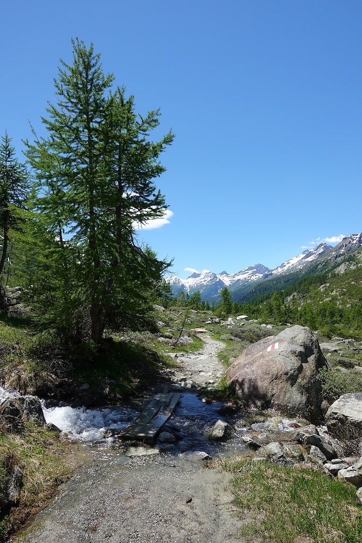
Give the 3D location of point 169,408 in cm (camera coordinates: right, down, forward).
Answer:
(-48, 590, 1295)

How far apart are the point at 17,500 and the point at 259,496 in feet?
16.5

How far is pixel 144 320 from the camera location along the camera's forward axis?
16812mm

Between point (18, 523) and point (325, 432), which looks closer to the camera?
point (18, 523)

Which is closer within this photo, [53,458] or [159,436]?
[53,458]

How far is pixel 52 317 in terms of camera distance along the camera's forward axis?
13000 mm

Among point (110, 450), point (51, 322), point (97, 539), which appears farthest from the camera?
point (51, 322)

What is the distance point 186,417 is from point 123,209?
10.3m

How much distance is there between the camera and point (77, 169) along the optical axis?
13.4 meters

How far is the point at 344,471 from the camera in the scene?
287 inches

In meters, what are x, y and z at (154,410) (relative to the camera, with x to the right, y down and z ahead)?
(-1.10, 5.76, 12.41)

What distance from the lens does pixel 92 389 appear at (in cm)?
1285

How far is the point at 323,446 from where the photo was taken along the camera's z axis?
30.1ft

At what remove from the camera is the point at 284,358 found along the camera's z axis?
13867 mm

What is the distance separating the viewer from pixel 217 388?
15.9 metres

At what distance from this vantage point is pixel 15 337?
14.6 m

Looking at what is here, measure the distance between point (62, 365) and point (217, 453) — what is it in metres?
7.54

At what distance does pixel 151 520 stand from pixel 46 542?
1892mm

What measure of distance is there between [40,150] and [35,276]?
552 centimetres

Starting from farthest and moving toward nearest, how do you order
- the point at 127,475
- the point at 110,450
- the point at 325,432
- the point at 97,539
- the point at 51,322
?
1. the point at 51,322
2. the point at 325,432
3. the point at 110,450
4. the point at 127,475
5. the point at 97,539

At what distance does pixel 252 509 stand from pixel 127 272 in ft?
33.8

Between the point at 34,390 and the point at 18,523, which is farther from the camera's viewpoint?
the point at 34,390

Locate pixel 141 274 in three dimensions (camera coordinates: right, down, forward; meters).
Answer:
(-1.96, 0.14, 14.80)
